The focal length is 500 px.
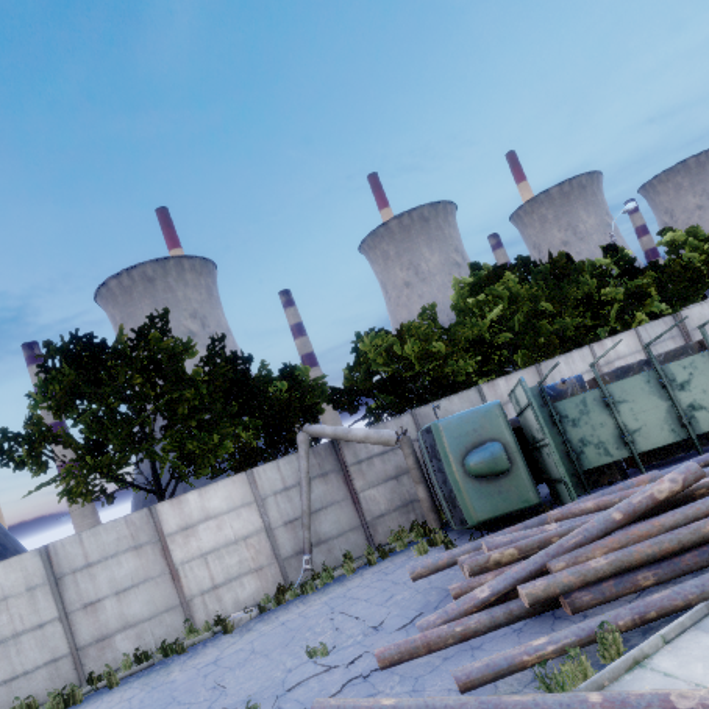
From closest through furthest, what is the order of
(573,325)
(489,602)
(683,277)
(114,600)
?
(489,602)
(114,600)
(573,325)
(683,277)

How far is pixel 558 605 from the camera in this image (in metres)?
8.07

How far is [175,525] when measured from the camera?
13476 millimetres

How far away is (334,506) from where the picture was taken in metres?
15.3

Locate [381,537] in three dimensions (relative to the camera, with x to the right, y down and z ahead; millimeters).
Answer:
(822, 5919, 15533)

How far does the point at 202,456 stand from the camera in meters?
16.2

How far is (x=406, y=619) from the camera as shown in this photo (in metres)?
9.40

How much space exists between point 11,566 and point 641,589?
13899mm

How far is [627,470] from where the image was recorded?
15086 mm

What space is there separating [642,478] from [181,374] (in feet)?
41.5

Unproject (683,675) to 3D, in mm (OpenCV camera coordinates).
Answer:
(3769, 3740, 5786)

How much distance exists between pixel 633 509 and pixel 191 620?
1115 centimetres

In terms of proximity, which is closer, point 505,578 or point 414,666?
point 414,666

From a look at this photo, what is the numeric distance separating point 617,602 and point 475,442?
5.31 metres

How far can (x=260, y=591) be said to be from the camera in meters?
13.8

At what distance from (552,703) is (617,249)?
24748 millimetres

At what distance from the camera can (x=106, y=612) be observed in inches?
481

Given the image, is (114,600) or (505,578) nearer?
(505,578)

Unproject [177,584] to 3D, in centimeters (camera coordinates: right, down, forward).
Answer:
(-496, 647, 1300)

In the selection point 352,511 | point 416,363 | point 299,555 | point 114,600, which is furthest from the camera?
point 416,363

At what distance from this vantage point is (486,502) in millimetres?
12389

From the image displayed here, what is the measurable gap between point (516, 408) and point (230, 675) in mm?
10007

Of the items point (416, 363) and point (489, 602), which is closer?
point (489, 602)
